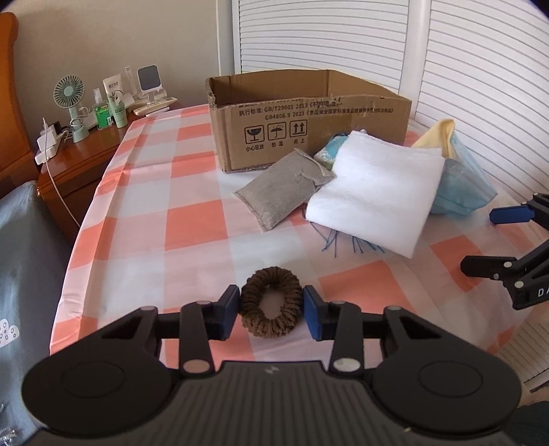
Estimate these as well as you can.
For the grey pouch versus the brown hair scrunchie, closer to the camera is the brown hair scrunchie.
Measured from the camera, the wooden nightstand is 460 mm away.
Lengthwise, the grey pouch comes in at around 77 mm.
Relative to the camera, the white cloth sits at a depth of 191 mm.
